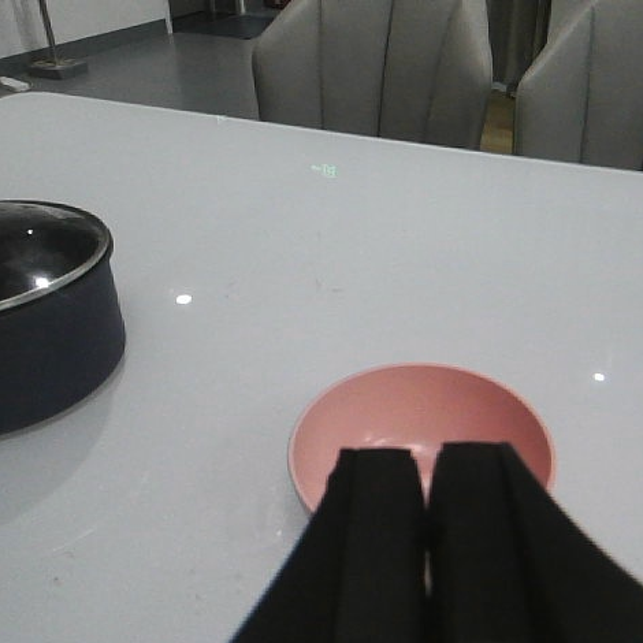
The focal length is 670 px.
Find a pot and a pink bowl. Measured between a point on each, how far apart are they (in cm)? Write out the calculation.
Pot: at (51, 334), depth ≈ 40.6 cm
Pink bowl: at (412, 407), depth ≈ 40.5 cm
Gap across the image ≈ 22.0 cm
Depth gap = 40.6 − 40.5 = 0.1 cm
Distance = √(gap across the image² + depth gap²) = √(22.0² + 0.1²) = 22.0 cm
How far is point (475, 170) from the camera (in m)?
0.837
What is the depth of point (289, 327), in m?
0.534
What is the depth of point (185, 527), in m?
0.369
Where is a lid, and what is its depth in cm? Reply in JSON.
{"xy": [36, 246], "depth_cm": 43.3}
